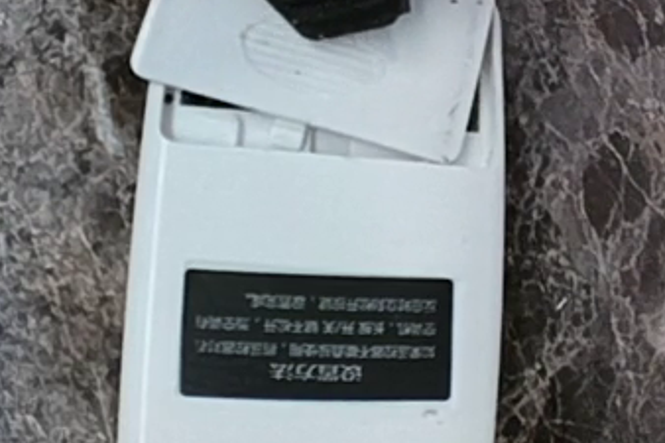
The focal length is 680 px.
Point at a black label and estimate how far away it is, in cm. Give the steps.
Pixel: (286, 337)
Opposite edges: (184, 332), (449, 343)
Apparent size = √((449 - 184)² + (343 - 332)²) = 265 px
Real size ≈ 3.6 cm
Distance from the camera = focal length × real size / apparent size = 680 × 3.6 / 265 = 9.2 cm
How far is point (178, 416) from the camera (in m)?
0.085
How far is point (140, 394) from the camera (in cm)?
8.5
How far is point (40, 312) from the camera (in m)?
0.103
